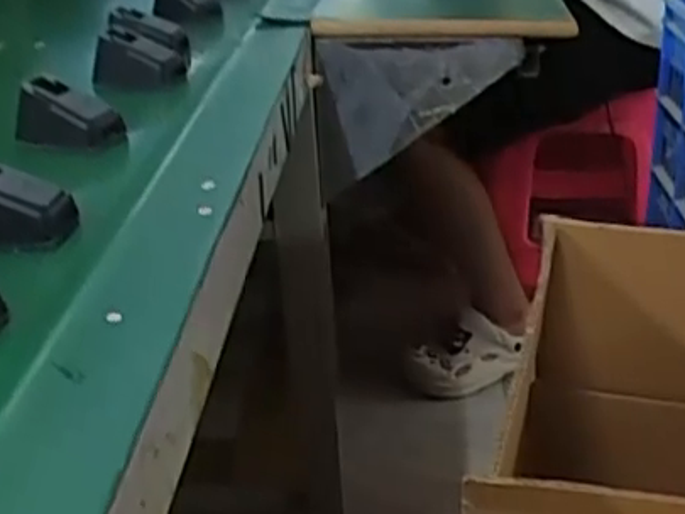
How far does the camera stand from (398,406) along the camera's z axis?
1533 millimetres

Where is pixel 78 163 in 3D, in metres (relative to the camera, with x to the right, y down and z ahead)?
(-0.178, -0.063, 0.641)

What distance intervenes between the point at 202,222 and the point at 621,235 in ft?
1.44

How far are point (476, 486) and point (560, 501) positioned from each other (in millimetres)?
49

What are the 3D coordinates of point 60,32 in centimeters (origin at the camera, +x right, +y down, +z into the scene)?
(-40.1, -31.9, 135.0)

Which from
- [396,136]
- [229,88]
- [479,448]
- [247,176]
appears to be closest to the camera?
[247,176]

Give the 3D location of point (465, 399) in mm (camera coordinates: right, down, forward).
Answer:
(204, 236, 1556)

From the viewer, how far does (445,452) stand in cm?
146.0

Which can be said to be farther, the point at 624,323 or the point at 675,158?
the point at 675,158

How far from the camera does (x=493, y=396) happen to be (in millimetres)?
1572

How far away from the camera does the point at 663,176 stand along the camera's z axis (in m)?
1.10

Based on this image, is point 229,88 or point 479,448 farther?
point 479,448

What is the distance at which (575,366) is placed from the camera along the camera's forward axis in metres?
0.89

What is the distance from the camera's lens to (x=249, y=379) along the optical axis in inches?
64.93

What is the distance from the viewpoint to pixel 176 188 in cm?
52.6

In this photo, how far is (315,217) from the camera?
997 mm

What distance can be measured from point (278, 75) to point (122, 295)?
0.38m

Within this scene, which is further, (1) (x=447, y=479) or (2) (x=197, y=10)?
(1) (x=447, y=479)

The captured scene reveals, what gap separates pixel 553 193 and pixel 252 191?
147.0 cm

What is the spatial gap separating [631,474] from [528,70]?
0.41 meters

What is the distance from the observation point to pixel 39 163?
64.2 centimetres

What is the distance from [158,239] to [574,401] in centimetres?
55.4

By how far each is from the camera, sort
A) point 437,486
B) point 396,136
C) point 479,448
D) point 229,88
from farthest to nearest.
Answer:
1. point 479,448
2. point 437,486
3. point 396,136
4. point 229,88
